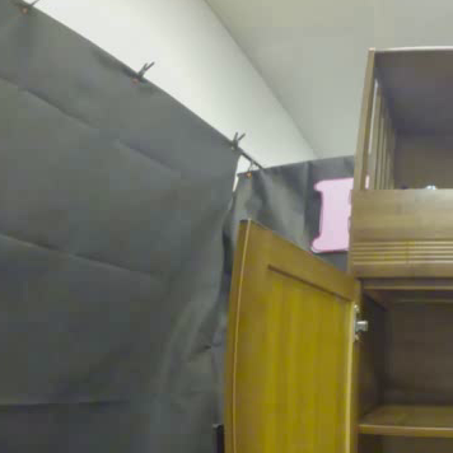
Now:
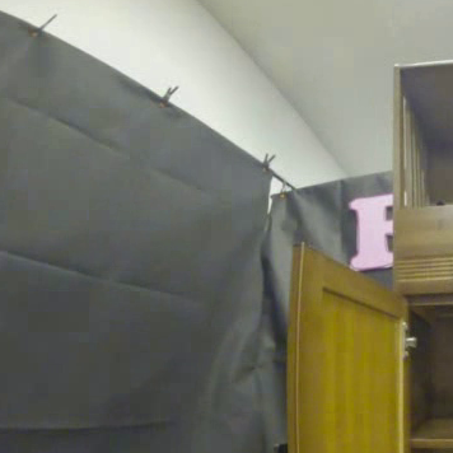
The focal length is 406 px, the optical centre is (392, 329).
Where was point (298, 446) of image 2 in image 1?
[235, 426]
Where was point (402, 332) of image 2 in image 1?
[353, 315]
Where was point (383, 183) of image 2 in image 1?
[349, 166]
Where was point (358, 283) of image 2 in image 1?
[308, 263]
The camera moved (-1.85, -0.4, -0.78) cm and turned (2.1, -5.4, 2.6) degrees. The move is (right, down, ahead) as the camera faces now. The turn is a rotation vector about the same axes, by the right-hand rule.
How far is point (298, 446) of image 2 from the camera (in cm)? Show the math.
Match in image 1: (235, 426)
Lens distortion: too large to triangulate
Depth by eye ≈ 36.0 cm
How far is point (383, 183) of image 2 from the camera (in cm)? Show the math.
Match in image 1: (349, 166)
Lens distortion: too large to triangulate
Depth by eye ≈ 166.6 cm
